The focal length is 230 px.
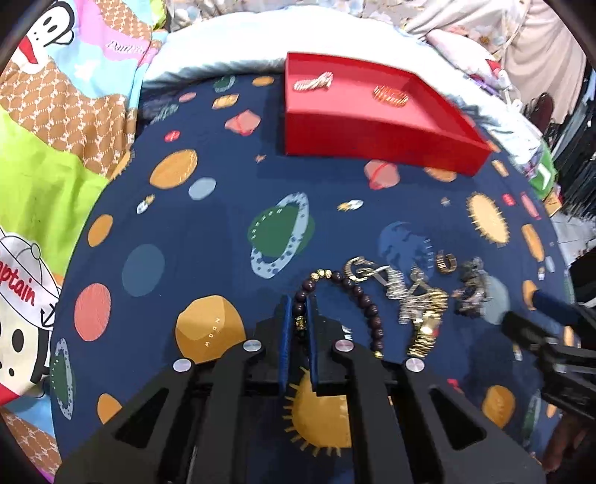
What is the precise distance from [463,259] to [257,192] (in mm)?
189

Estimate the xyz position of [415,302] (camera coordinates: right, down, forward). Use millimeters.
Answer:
(81, 42, 140)

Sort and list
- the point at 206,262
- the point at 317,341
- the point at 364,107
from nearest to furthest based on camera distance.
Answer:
1. the point at 317,341
2. the point at 206,262
3. the point at 364,107

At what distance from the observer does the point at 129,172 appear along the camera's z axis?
0.192 m

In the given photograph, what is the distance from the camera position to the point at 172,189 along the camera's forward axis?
0.180 m

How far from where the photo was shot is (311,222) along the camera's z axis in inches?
6.70

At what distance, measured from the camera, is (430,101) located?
0.279 metres

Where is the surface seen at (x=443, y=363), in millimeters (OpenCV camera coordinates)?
(103, 87, 122)

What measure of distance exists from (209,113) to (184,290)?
0.231 metres

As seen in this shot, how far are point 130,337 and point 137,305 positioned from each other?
0.080ft

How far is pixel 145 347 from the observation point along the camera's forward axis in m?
0.114

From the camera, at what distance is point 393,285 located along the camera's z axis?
149 mm

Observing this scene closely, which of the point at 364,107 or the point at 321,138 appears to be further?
the point at 364,107

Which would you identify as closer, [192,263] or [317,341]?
[317,341]

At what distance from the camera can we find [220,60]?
11.19 inches

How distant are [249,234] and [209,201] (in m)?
0.049

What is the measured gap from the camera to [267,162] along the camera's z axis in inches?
7.87
